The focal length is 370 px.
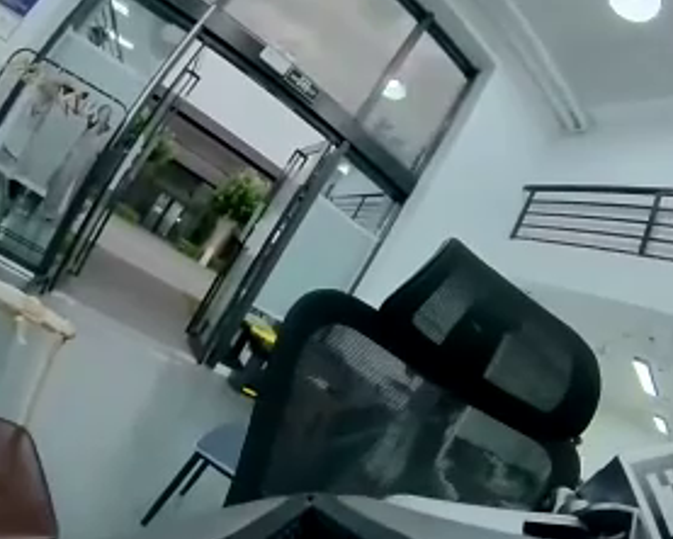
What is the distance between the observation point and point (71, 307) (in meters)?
2.505

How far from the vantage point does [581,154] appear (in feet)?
13.257

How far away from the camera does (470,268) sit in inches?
18.52

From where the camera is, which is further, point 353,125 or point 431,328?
point 353,125

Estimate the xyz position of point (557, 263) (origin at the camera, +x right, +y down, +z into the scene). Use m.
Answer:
(2.231, -0.092, 3.440)

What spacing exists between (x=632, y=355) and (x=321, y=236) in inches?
159.89

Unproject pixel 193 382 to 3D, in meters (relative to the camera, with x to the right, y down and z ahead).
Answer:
(-1.127, 0.882, 2.671)

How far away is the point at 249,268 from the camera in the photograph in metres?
3.384

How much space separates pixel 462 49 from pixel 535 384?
4709mm

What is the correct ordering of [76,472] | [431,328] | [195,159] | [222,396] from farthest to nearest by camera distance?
[195,159] → [222,396] → [76,472] → [431,328]

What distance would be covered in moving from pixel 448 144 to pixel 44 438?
4144 millimetres

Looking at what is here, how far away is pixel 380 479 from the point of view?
409 millimetres

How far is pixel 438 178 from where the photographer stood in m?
3.724

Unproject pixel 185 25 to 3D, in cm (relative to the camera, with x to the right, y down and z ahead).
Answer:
(-124.4, -211.0, 271.5)

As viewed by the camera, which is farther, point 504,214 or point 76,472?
point 504,214

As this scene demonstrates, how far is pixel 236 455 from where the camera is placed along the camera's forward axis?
111.1cm

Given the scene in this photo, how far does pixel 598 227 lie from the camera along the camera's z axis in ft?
11.189

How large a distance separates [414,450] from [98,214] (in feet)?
10.773

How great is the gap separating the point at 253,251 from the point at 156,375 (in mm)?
1520

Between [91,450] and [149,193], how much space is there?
320.1 cm

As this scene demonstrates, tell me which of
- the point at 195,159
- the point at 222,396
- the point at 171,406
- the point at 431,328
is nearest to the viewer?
the point at 431,328

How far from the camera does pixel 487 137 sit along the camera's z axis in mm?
3971

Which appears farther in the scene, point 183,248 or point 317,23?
point 183,248
